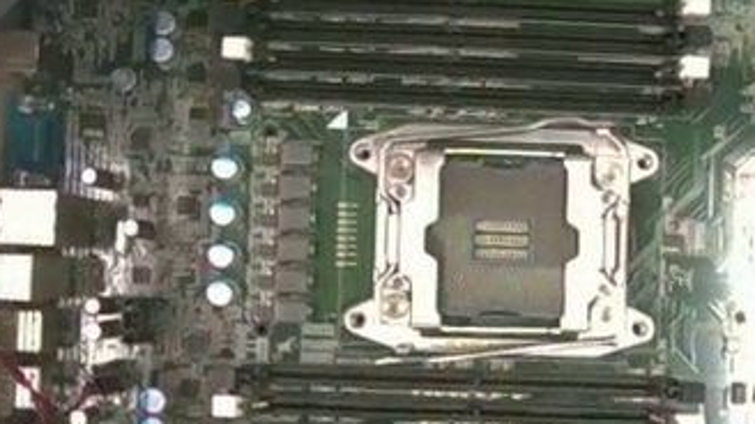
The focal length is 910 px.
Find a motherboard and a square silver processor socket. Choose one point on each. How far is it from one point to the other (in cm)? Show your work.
Motherboard: at (385, 266), depth ≈ 30.8 cm
Square silver processor socket: at (502, 220), depth ≈ 31.0 cm
Offset across the image ≈ 4.3 cm
Depth offset = 31.0 - 30.8 = 0.2 cm
Distance = √(offset across the image² + depth offset²) = √(4.3² + 0.2²) = 4.3 cm
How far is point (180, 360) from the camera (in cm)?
31.0
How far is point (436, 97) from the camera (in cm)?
31.1
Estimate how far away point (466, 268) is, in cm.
30.9
